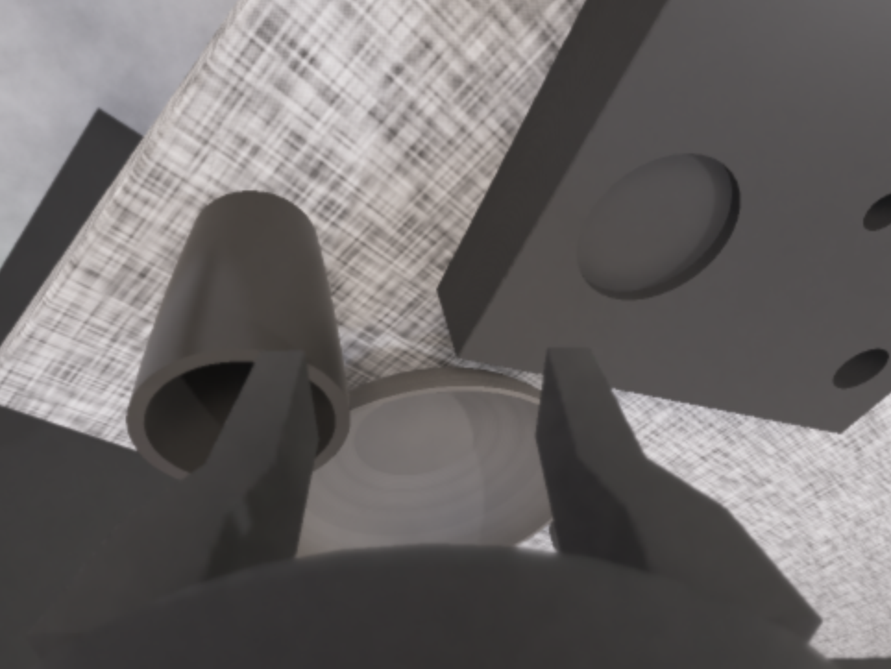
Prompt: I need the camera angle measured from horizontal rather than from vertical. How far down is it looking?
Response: 47°

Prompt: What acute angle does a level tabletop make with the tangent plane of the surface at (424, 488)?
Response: 24°

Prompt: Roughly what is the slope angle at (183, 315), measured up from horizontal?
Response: 88°

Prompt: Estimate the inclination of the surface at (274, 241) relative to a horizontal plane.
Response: 86°

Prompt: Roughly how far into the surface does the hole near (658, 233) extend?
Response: 0.5 cm

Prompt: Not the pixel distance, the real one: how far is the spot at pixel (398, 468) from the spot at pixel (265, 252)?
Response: 15.8 cm

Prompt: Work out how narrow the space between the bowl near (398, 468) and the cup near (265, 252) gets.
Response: 2.9 cm

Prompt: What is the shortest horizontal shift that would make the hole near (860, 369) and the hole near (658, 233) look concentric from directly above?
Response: 13.0 cm

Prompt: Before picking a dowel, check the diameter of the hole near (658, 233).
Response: 4.9 cm

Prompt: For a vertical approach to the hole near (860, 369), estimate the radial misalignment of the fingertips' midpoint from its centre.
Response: 20.6 cm

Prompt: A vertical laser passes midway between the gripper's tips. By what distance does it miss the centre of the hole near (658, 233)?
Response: 8.1 cm

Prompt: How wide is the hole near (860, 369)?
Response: 2.2 cm

